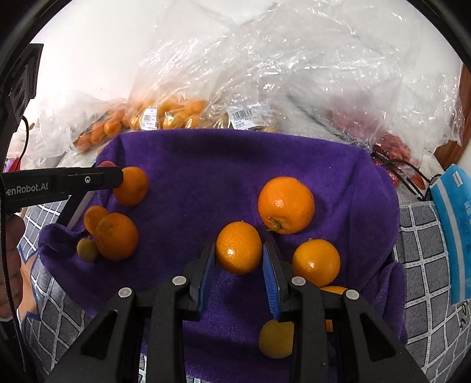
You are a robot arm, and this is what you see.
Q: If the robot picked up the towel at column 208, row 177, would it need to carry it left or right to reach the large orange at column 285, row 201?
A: Right
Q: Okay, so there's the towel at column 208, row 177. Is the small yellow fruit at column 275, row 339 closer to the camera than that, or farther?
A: Closer
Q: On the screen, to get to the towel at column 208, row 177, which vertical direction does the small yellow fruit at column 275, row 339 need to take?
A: Up
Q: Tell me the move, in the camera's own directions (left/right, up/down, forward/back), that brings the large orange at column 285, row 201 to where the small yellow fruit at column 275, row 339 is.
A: 1.0 centimetres to the left, 7.9 centimetres down, 4.0 centimetres back
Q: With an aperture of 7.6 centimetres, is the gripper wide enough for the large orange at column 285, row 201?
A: Yep
